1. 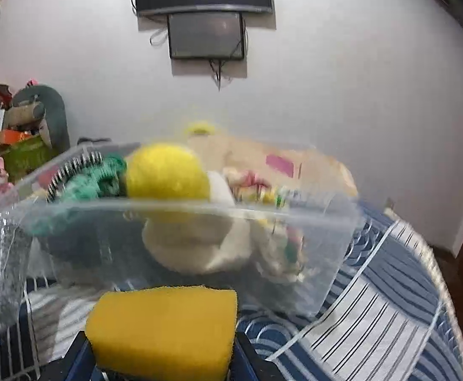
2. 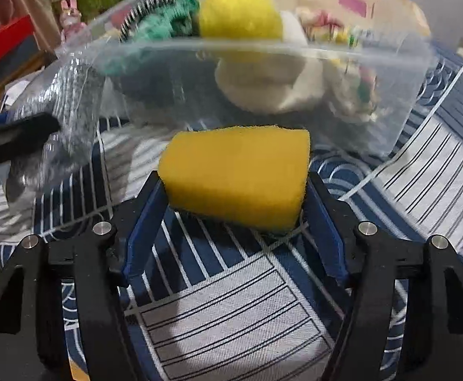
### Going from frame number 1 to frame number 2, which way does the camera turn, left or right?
left

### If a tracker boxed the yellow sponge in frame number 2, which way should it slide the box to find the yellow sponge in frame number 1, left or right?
left

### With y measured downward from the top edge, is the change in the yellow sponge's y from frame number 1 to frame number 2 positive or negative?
negative

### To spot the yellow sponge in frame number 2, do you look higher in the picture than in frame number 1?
yes

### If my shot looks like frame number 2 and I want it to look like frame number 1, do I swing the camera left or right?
right

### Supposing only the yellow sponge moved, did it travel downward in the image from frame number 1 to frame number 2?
no

